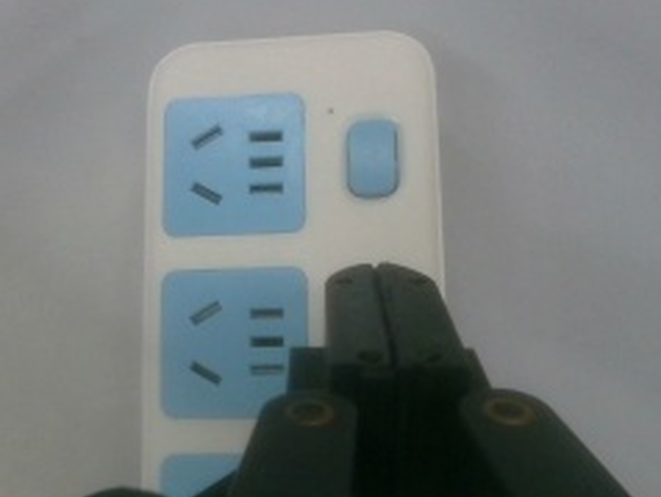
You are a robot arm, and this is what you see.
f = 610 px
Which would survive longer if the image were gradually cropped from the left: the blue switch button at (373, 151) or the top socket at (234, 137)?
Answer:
the blue switch button
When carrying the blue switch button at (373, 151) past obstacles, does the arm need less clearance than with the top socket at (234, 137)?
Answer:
yes
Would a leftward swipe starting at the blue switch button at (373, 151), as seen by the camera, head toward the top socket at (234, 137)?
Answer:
yes
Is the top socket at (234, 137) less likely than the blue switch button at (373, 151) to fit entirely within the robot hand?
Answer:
yes
